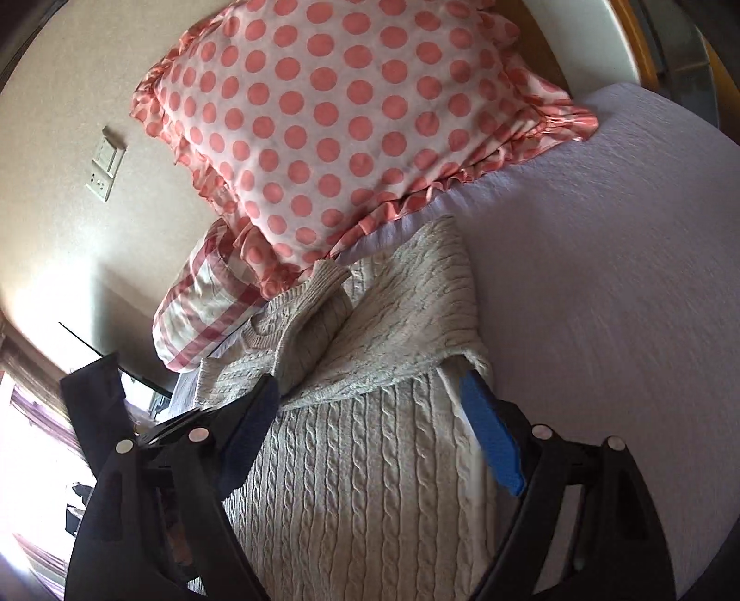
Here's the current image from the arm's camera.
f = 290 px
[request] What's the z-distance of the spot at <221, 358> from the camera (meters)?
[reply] 0.458 m
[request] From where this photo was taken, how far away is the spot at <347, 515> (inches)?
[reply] 6.3 in
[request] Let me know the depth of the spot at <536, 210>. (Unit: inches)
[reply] 8.2 in
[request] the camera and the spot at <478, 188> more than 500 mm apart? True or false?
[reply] false
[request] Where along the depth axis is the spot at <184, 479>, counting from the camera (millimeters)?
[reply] 49 mm
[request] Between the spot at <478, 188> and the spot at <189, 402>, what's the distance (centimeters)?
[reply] 62.7 cm
